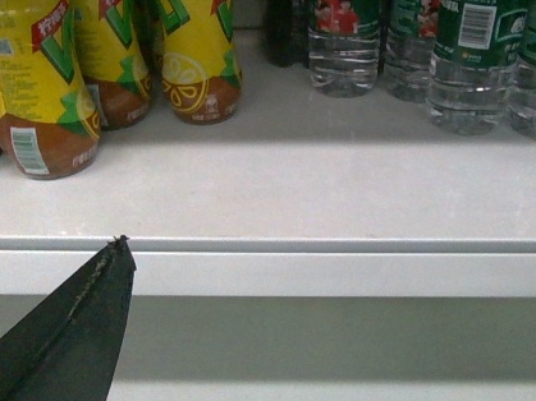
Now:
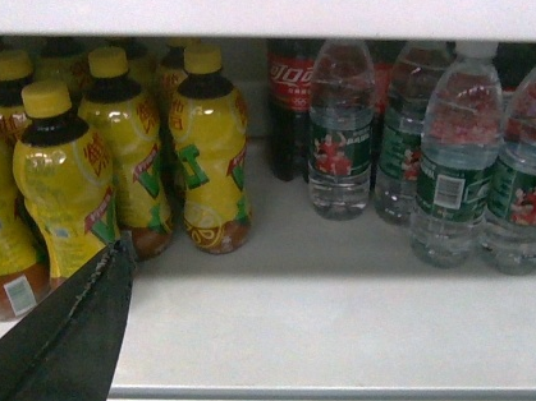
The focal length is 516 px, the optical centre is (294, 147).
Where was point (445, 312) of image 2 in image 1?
[472, 173]
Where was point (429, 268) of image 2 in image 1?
[449, 136]
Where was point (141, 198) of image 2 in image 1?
[110, 43]
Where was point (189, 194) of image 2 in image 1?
[168, 43]
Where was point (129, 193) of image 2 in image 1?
[95, 34]
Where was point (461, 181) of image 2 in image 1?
[491, 10]
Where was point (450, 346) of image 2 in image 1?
[481, 203]
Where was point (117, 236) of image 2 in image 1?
[77, 73]
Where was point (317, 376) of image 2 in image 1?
[320, 229]
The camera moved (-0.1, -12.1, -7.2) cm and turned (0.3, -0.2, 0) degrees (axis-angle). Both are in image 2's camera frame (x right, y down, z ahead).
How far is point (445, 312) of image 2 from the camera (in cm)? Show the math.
Same point in image 1: (472, 173)
Lens distortion: small
With the camera's turn undone = (472, 173) rotated by (-0.3, 0.2, 0) degrees = (474, 176)
Disparity in y = 176 − 312 = -136 px
Pixels from centre = 176 − 147 = 29 px
Depth = (focal length × move down − pixels from centre × move ahead) ÷ disparity = (516 × (-12.1) − 29 × (-7.2)) ÷ (-136) = (-6243.6 − (-208.8)) ÷ (-136) = -6034.8 ÷ (-136) = 44.4 cm
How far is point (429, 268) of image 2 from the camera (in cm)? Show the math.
Same point in image 1: (449, 136)
Lens distortion: small
With the camera's turn undone = (449, 136) rotated by (-0.3, 0.2, 0) degrees = (451, 139)
Disparity in y = 139 − 268 = -129 px
Pixels from centre = 139 − 147 = -8 px
Depth = (focal length × move down − pixels from centre × move ahead) ÷ disparity = (516 × (-12.1) − (-8) × (-7.2)) ÷ (-129) = (-6243.6 − 57.6) ÷ (-129) = -6301.2 ÷ (-129) = 48.8 cm
